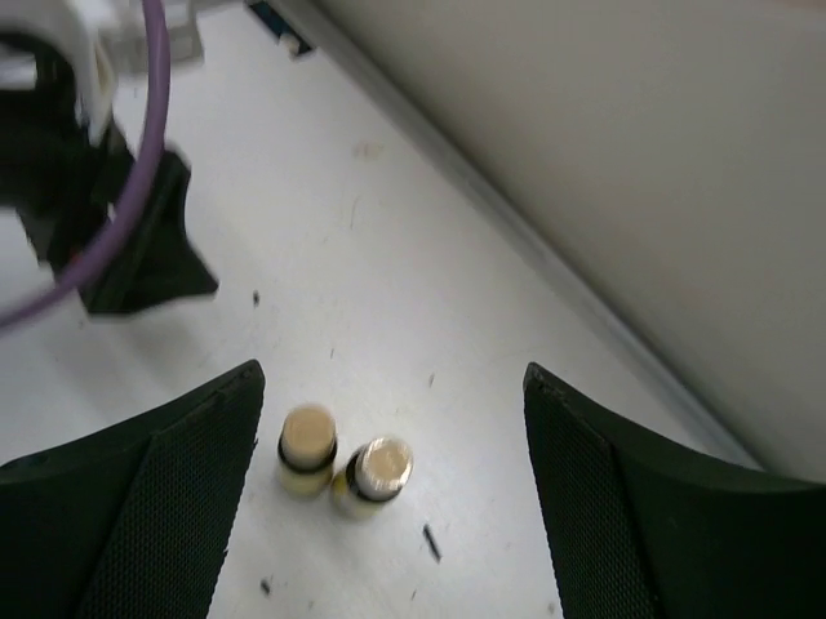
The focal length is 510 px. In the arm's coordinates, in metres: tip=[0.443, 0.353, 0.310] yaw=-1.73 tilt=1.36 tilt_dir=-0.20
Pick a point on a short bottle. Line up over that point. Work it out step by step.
Short bottle: pixel (374, 476)
Spot straight below the gripper: (342, 478)
Offset right in the picture ≈ 0.013 m
Offset up in the picture ≈ -0.007 m
Picture right, in the arm's axes = (cos(yaw), sin(yaw)) = (cos(-1.73), sin(-1.73)) = (-0.159, -0.987)
Picture up, in the arm's axes = (-sin(yaw), cos(yaw)) = (0.987, -0.159)
Move = offset right × picture right + offset up × picture up = 0.013 × (-0.159, -0.987) + (-0.007) × (0.987, -0.159) = (-0.009, -0.012) m
New position = tip + move = (0.443, 0.353) + (-0.009, -0.012) = (0.434, 0.341) m
Distance to move = √((-0.009)² + (-0.012)²) = 0.015 m
Lined up to begin with (within 0.02 m)? 0.015 < 0.02, so yes
